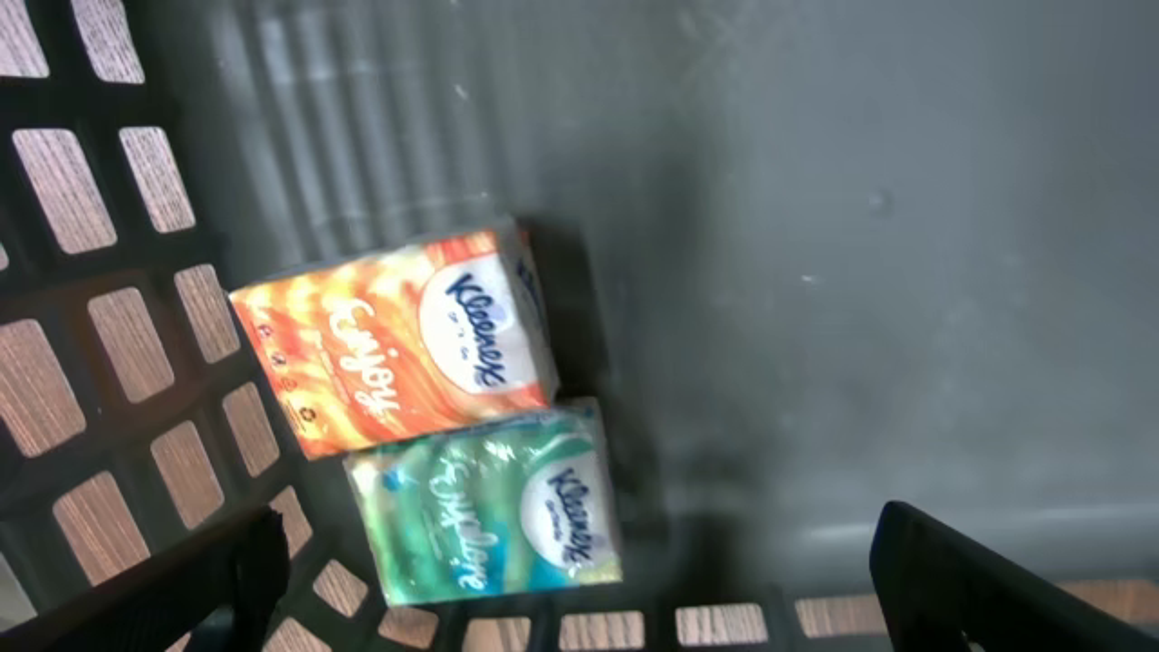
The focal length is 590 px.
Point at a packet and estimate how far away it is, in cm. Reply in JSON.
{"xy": [484, 497], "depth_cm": 16.4}
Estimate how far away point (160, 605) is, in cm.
6.8
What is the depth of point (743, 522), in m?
0.191
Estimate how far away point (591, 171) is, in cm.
16.1
